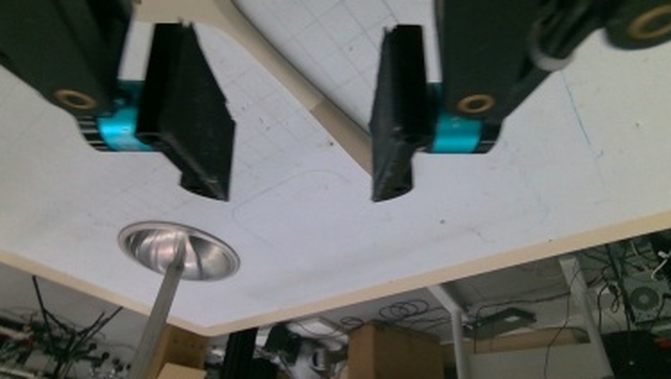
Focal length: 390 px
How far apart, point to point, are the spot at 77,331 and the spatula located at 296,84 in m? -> 3.60 metres.
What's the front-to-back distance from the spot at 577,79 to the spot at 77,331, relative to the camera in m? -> 2.77 metres.
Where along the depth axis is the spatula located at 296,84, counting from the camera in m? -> 0.28 metres.
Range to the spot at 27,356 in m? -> 3.30 metres.
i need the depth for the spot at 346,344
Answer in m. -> 2.63 metres.
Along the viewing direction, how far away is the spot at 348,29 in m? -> 0.24 metres.
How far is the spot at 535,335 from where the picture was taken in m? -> 2.26 metres.
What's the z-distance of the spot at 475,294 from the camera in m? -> 1.97 metres.
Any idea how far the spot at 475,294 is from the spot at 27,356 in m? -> 3.69 metres.
